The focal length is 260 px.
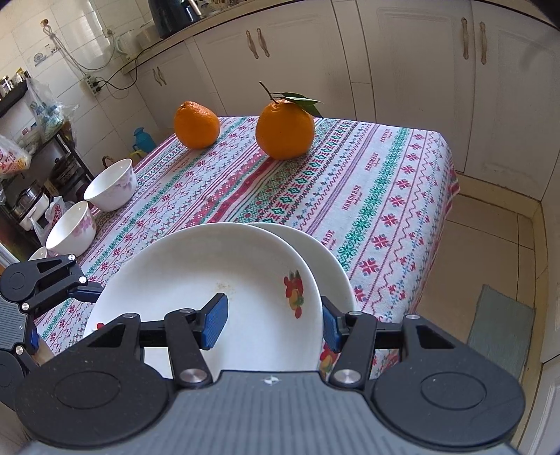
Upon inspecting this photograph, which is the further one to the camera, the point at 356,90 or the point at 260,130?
the point at 356,90

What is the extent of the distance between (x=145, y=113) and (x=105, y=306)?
202.8 cm

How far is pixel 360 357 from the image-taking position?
6.5 cm

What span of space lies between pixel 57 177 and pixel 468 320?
212.1 cm

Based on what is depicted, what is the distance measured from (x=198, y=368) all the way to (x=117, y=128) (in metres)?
2.06

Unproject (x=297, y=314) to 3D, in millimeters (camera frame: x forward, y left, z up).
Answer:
(134, -14, -39)

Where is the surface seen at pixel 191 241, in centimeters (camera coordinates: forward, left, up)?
(18.8, 5.9, -0.1)

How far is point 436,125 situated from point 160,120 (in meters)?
1.83

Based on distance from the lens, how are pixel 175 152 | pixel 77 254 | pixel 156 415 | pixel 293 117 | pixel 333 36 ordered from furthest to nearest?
1. pixel 333 36
2. pixel 175 152
3. pixel 77 254
4. pixel 293 117
5. pixel 156 415

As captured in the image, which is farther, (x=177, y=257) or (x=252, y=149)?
(x=252, y=149)

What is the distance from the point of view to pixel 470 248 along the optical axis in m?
0.72

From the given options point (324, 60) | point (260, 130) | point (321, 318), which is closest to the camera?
point (321, 318)

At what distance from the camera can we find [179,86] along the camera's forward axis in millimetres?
1330

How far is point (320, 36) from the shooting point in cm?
72.4

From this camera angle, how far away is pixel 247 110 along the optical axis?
123.0cm

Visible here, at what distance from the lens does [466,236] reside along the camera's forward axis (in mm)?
750

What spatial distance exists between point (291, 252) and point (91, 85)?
1.97 meters

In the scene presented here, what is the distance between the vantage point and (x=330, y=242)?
0.791 ft

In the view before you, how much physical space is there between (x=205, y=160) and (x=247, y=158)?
0.09 m

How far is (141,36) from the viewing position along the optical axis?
1.18 metres

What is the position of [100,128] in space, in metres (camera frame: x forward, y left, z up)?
(1.462, 1.226, 0.808)

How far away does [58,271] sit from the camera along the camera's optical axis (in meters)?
0.17

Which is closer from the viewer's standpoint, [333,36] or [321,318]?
[321,318]
